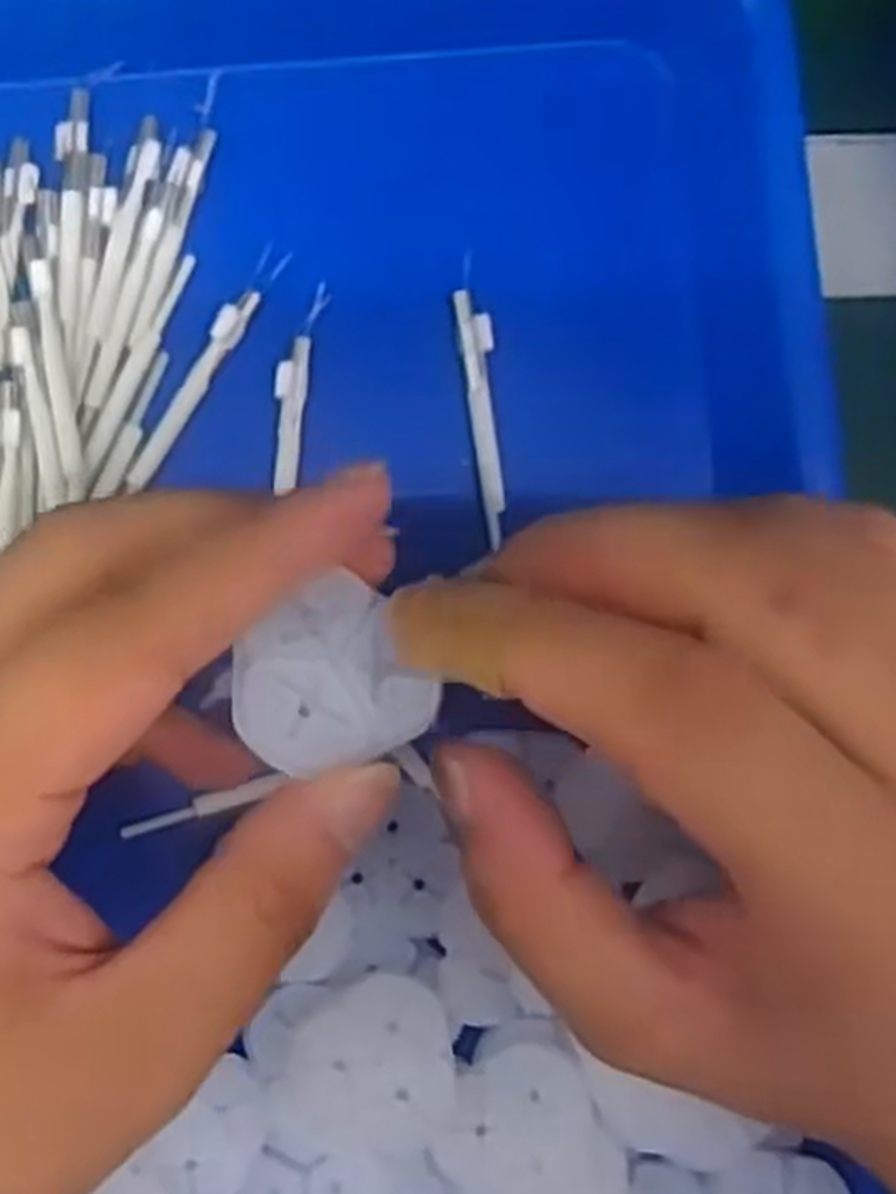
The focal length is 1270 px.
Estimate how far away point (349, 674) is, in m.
0.210
